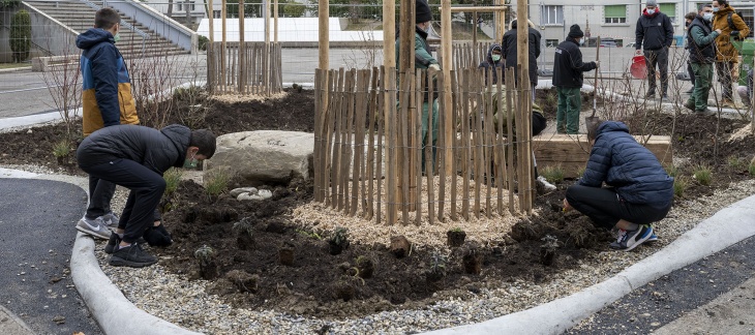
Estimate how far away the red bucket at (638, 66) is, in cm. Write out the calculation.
Edge pixels: (638, 54), (638, 79)
True size ≈ 33.7 cm
Size in pixels = 79 − 54 = 25 px
Focal length ≈ 860 px
Depth = focal length × true size ÷ size in pixels = 860 × 33.7 ÷ 25 = 1159.3 cm
